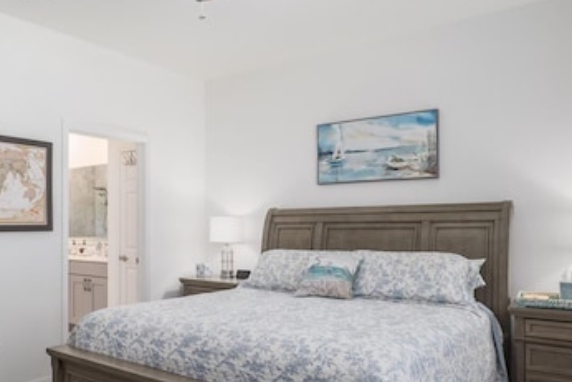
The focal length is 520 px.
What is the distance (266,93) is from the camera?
521 cm

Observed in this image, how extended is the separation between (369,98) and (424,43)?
0.58 metres

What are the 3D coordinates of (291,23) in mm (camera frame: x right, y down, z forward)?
(23, -1264, 4171)

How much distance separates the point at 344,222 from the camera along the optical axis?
451cm

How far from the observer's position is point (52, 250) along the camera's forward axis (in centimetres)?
399

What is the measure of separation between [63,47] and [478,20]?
126 inches

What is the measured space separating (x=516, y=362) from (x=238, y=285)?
2147 mm

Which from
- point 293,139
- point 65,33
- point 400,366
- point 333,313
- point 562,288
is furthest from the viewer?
point 293,139

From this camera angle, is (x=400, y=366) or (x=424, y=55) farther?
(x=424, y=55)

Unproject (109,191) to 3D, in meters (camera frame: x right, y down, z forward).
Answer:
(-1.99, 0.00, 5.73)

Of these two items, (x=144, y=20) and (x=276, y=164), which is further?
(x=276, y=164)

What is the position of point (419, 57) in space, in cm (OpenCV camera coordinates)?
(103, -104, 441)

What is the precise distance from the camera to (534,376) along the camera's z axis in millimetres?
3349

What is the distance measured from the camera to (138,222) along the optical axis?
4992 mm

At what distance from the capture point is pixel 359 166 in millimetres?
4594

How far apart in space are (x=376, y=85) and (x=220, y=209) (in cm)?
197

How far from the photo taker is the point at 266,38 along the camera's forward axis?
4.47m

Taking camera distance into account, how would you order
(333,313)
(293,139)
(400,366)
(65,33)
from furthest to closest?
1. (293,139)
2. (65,33)
3. (333,313)
4. (400,366)

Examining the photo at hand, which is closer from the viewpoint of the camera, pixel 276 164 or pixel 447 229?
pixel 447 229

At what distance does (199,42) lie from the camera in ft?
14.7

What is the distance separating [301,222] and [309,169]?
0.50 metres

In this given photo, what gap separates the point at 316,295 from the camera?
362 cm

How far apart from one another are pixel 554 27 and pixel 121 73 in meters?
3.39
